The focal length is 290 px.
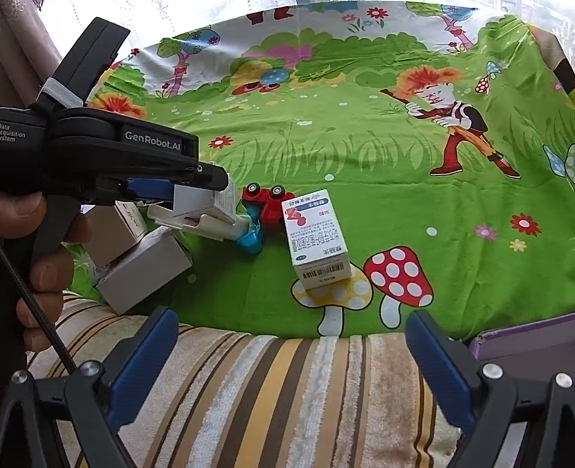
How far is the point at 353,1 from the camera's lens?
1.514 feet

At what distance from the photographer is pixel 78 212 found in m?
0.129

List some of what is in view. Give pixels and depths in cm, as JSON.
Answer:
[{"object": "striped towel", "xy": [278, 427], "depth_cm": 11.7}]

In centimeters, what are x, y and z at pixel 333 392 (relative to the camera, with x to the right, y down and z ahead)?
(2.4, 8.2, 13.3)

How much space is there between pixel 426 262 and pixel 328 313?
0.093m

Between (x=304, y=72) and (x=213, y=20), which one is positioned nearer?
(x=304, y=72)

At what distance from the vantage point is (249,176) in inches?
13.41

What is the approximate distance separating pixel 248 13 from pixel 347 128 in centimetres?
45.5

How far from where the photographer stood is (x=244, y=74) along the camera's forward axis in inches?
20.36

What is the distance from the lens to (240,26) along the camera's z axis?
519mm

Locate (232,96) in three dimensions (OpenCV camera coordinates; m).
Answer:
(-0.106, -0.264, 0.505)

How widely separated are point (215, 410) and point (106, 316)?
0.488 feet

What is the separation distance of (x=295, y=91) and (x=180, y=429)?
1.636 feet

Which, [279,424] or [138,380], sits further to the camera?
[279,424]

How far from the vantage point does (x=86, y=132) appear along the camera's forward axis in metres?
0.097

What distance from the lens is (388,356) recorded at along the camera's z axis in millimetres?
155

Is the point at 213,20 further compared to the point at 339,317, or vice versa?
the point at 213,20

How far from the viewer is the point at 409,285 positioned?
21.6cm
